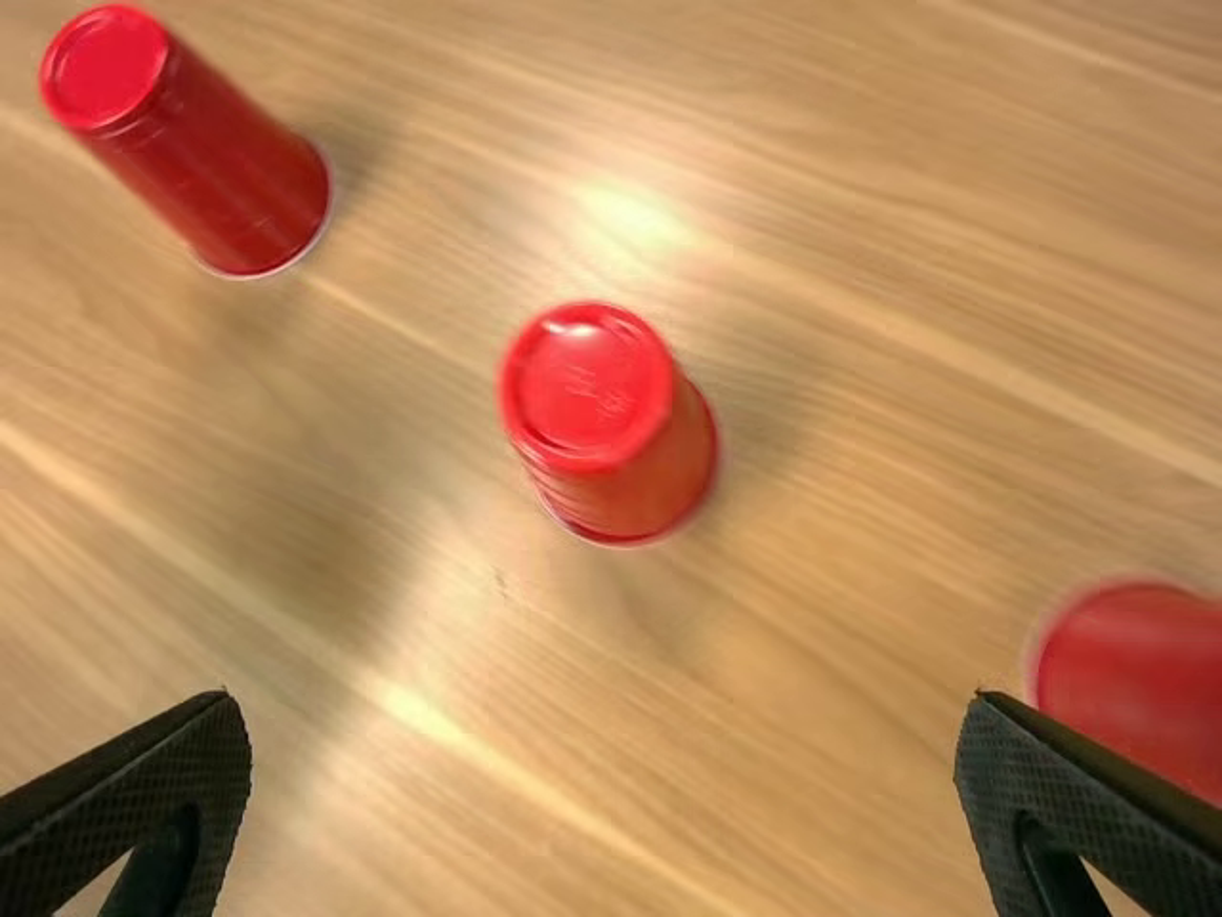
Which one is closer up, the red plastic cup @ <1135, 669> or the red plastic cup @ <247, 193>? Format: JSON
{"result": "red plastic cup @ <1135, 669>"}
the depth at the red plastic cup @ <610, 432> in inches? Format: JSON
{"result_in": 10.0}
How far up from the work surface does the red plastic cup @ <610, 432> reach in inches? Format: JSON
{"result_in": 4.5}
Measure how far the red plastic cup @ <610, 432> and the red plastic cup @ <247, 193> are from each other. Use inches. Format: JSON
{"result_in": 9.9}
